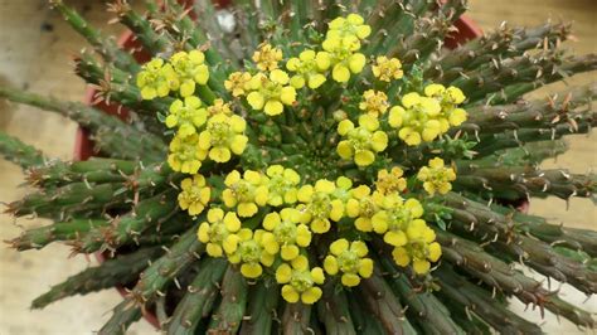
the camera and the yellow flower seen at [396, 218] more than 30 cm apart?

No

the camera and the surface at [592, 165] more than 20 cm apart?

Yes

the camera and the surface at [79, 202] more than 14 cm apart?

Yes

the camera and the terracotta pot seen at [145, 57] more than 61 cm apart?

No

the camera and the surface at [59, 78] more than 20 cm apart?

Yes

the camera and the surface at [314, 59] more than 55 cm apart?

No

